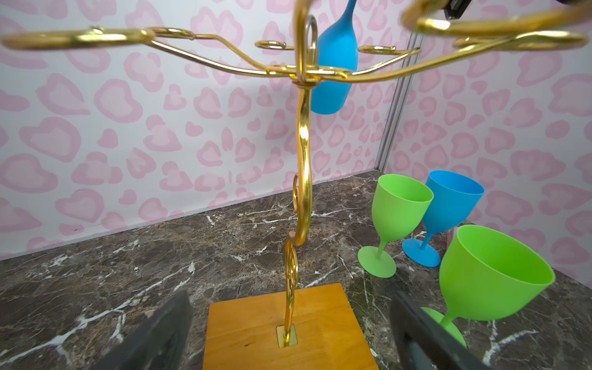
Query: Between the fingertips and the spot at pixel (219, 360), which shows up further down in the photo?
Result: The spot at pixel (219, 360).
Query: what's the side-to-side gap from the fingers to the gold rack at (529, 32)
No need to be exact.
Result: Right by 10 centimetres.
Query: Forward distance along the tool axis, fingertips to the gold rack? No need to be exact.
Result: 4 centimetres.
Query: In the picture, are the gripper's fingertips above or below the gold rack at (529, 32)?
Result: Below.
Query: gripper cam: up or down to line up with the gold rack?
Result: Up.
